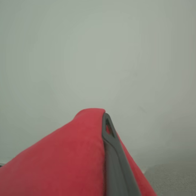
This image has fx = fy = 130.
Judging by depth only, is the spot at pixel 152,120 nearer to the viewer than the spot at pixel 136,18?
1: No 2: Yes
1

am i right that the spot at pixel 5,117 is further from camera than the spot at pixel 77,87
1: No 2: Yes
2

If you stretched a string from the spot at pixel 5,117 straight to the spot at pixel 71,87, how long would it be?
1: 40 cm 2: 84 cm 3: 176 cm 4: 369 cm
1

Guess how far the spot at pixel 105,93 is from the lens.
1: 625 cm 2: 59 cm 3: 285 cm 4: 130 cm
2

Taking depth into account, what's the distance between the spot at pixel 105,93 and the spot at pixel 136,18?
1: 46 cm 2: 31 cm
2

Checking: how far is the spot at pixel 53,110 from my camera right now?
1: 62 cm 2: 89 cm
1

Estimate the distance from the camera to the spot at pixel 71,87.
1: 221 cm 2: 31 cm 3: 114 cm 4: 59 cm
4

